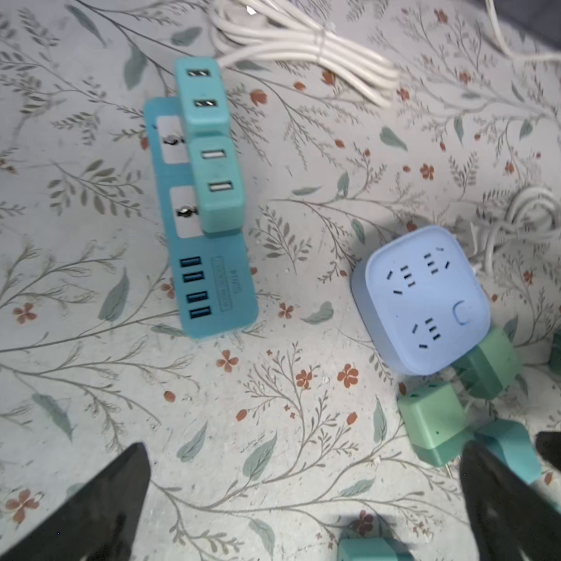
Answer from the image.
Jaw opening for the blue square socket block @ (420,298)? [centimeters] Roughly is fine.
10 cm
Please report the distance between the lens and the teal power strip @ (208,260). [centimeters] Roughly is fine.
21 cm
Planning a pinch grasp on the green cube plug @ (488,367): how wide is it? [centimeters] Roughly is fine.
5 cm
Estimate how far from the lens the blue square socket block @ (420,298) is. [centimeters] Roughly is fine.
24 cm
What's the range from the camera to the green cube plug @ (488,367)? [centimeters] Roughly is fine.
25 cm
